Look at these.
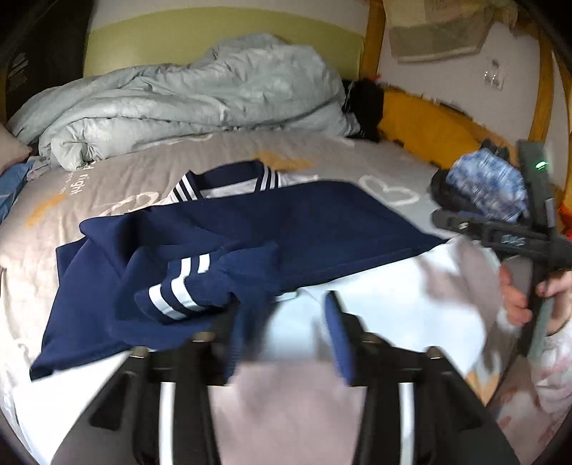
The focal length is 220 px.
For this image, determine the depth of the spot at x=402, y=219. 12.8 in
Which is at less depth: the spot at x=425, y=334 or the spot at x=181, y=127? the spot at x=425, y=334
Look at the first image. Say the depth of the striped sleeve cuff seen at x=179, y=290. 6.2 in
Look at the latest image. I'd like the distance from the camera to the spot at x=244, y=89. 22.4 in
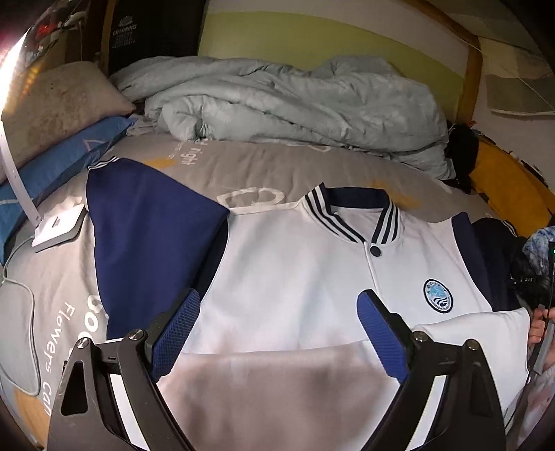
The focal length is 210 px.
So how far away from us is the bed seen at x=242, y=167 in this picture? 18.9 in
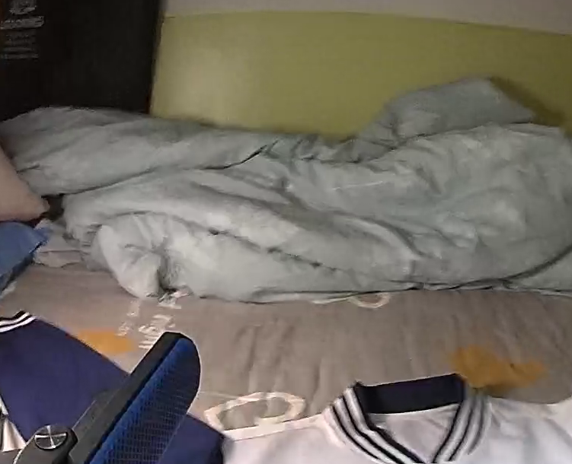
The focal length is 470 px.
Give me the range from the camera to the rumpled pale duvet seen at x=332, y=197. 35.0 in
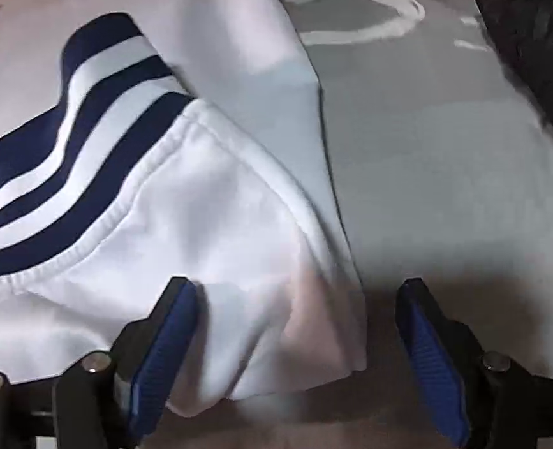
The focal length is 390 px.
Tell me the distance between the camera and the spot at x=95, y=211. 5.0 in
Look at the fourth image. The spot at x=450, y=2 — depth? 8.3 in
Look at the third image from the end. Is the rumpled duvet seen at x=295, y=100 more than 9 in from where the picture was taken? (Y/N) Y
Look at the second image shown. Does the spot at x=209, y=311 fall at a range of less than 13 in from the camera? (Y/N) Y
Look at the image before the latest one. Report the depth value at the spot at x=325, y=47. 42.7 in
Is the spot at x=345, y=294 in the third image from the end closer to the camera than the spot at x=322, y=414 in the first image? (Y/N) N
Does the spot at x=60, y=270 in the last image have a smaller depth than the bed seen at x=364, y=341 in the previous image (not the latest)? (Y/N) Y
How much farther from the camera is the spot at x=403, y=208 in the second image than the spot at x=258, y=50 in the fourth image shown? 9.2 in
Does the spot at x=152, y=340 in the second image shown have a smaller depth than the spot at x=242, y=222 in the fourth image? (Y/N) Y
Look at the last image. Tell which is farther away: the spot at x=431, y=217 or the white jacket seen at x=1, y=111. the white jacket seen at x=1, y=111
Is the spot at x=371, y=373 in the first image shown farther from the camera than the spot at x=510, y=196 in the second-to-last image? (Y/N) N
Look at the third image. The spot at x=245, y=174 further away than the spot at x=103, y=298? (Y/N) Y
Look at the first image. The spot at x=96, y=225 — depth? 8.4 in
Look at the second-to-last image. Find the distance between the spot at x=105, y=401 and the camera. 3.4 in
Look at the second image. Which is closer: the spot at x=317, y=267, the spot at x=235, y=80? the spot at x=317, y=267
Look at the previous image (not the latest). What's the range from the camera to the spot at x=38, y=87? 42.4 in
